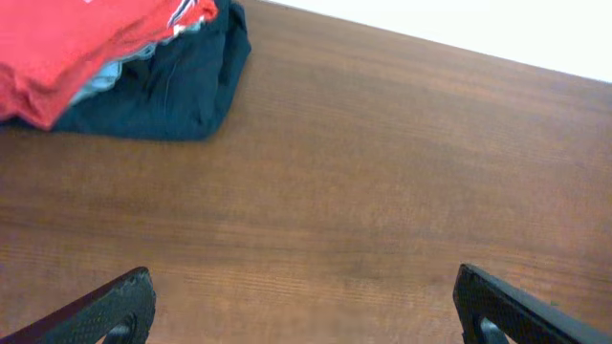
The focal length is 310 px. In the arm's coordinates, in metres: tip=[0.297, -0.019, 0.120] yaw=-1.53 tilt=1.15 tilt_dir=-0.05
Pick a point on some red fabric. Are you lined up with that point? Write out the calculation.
Red fabric: pixel (64, 36)
Spot straight below the gripper: below the picture
Error right in the picture ≈ -0.145 m
Error up in the picture ≈ 0.147 m
Picture right, in the arm's axes = (cos(yaw), sin(yaw)) = (cos(-1.53), sin(-1.53)) = (0.041, -0.999)
Picture up, in the arm's axes = (-sin(yaw), cos(yaw)) = (0.999, 0.041)
Move = error right * picture right + error up * picture up = -0.145 * (0.041, -0.999) + 0.147 * (0.999, 0.041) = (0.141, 0.151) m
New position = tip + move = (0.297, -0.019) + (0.141, 0.151) = (0.438, 0.132) m
Distance to move = sqrt(0.141^2 + 0.151^2) = 0.207 m
Lined up (within 0.02 m)? 0.207 >= 0.02, so no
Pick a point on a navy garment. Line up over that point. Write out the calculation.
Navy garment: pixel (166, 103)
Spot straight below the gripper: below the picture
Error right in the picture ≈ -0.102 m
Error up in the picture ≈ 0.175 m
Picture right, in the arm's axes = (cos(yaw), sin(yaw)) = (cos(-1.53), sin(-1.53)) = (0.041, -0.999)
Picture up, in the arm's axes = (-sin(yaw), cos(yaw)) = (0.999, 0.041)
Move = error right * picture right + error up * picture up = -0.102 * (0.041, -0.999) + 0.175 * (0.999, 0.041) = (0.171, 0.109) m
New position = tip + move = (0.297, -0.019) + (0.171, 0.109) = (0.468, 0.090) m
Distance to move = sqrt(0.171^2 + 0.109^2) = 0.203 m
Already lined up (within 0.02 m)? 0.203 >= 0.02, so no
